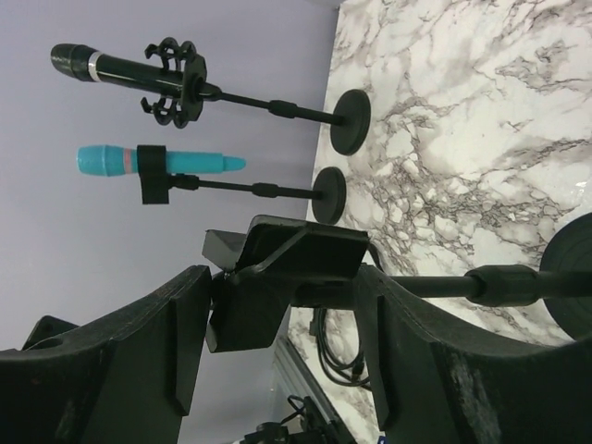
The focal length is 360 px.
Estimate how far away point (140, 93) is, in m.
0.655
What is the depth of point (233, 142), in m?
0.734
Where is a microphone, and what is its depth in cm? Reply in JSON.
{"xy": [107, 161], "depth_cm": 49.9}
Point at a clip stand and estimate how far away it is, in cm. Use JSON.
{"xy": [327, 194], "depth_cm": 65.7}
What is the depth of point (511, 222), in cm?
34.5
